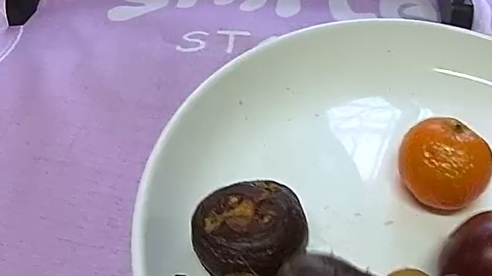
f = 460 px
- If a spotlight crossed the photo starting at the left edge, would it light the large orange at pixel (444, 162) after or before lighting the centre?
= after
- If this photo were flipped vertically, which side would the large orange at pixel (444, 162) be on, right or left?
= right
